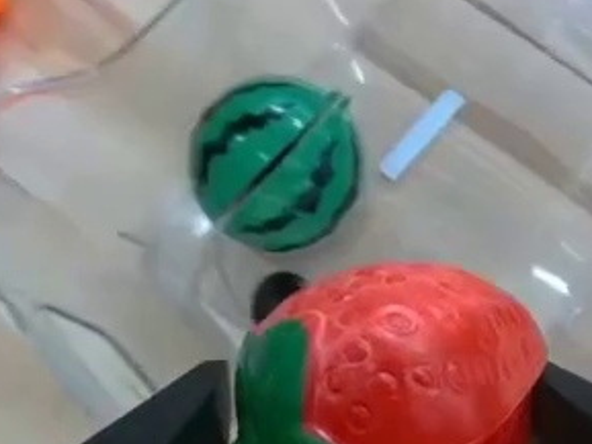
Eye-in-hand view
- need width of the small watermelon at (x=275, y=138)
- 5.7 cm
